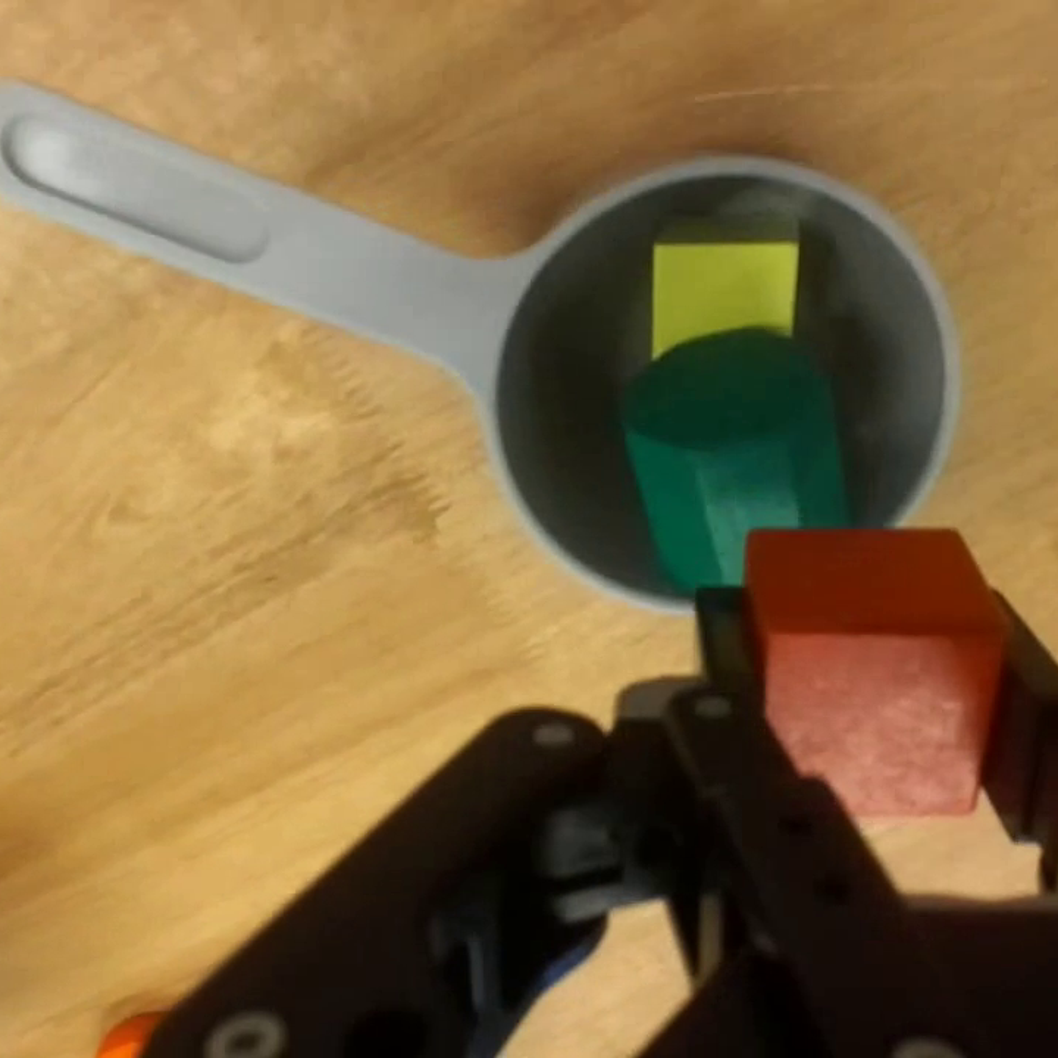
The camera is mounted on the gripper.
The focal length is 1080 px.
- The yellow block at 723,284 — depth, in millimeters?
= 204
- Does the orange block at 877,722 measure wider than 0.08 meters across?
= no
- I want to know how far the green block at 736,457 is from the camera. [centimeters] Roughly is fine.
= 18
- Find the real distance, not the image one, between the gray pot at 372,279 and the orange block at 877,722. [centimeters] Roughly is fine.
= 11
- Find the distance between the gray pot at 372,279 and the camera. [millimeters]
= 179
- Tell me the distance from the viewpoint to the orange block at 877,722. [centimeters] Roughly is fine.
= 15
